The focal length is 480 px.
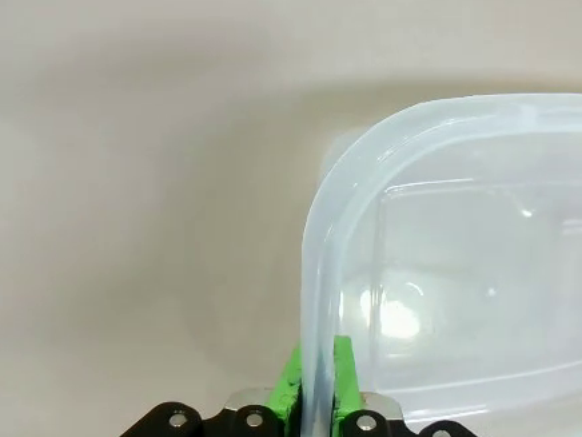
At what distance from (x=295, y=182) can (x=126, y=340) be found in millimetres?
114

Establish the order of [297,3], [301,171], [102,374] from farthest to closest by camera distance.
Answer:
[102,374] > [301,171] > [297,3]

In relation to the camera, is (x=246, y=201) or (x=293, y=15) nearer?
(x=293, y=15)

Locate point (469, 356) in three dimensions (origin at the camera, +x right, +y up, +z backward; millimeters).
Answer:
(94, -71, -236)

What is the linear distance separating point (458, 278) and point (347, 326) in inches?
2.28

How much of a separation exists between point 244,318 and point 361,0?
154 mm

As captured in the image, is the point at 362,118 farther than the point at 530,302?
No

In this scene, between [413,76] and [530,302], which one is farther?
[530,302]

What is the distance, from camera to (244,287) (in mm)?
223

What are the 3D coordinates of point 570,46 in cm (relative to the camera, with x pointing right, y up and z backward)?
(13.7, 8.7, -20.2)

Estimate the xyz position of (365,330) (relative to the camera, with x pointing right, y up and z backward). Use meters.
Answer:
(0.035, -0.053, -0.225)

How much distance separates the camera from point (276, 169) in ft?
0.686

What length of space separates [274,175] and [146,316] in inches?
3.61

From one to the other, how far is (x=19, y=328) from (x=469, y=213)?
231mm

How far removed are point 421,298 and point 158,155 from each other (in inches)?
5.40

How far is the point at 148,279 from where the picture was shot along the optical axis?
0.718ft

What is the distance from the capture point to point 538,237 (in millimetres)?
218

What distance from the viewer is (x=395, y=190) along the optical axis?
0.205 m

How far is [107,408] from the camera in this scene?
238 millimetres

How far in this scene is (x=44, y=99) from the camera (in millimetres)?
192

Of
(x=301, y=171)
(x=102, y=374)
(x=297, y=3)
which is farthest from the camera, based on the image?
(x=102, y=374)

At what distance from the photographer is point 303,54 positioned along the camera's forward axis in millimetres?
197

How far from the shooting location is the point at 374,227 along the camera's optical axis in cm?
21.0
